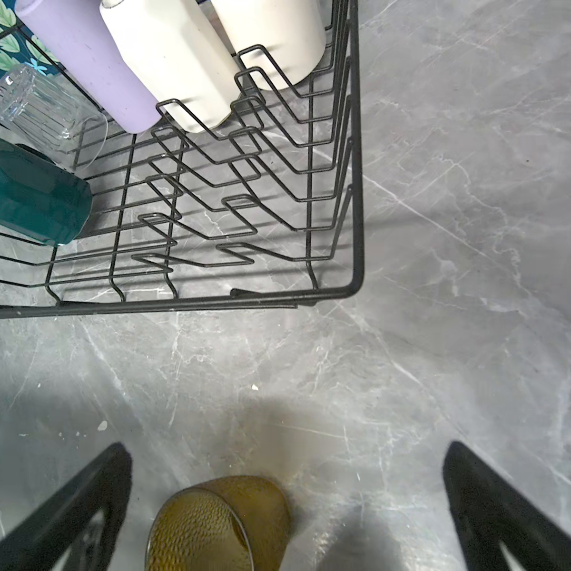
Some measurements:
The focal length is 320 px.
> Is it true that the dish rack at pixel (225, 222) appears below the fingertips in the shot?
No.
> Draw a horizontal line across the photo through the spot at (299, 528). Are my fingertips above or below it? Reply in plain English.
In the photo, the fingertips are above the spot at (299, 528).
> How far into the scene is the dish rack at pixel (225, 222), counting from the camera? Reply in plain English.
The camera is 32.5 centimeters from the dish rack.
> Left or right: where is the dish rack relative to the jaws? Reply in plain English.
Left!
